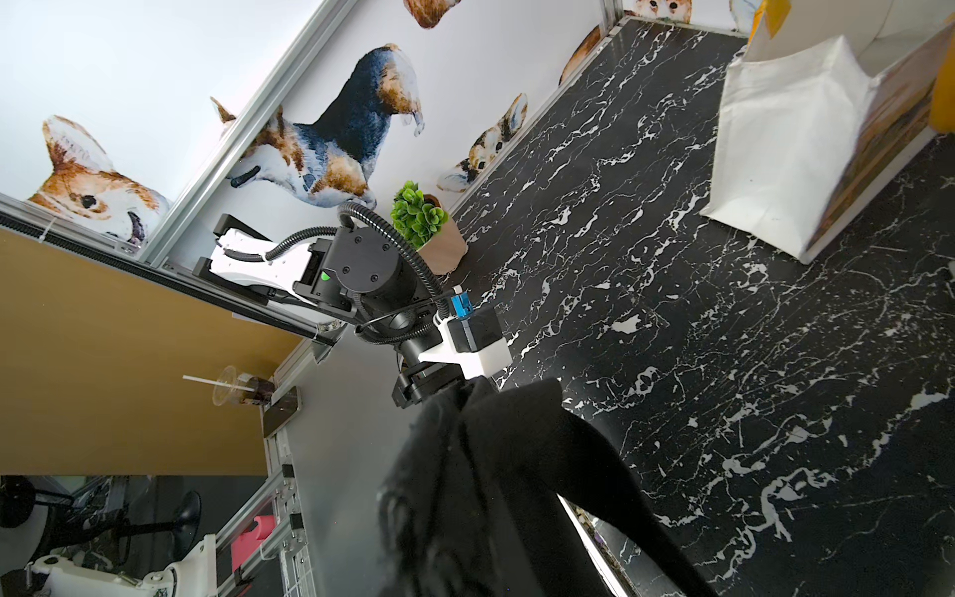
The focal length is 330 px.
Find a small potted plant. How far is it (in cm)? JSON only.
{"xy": [423, 222], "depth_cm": 63.7}
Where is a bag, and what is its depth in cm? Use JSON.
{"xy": [830, 81], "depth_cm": 29.2}
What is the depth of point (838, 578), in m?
0.332
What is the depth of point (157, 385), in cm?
89.8
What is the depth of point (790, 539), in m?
0.357
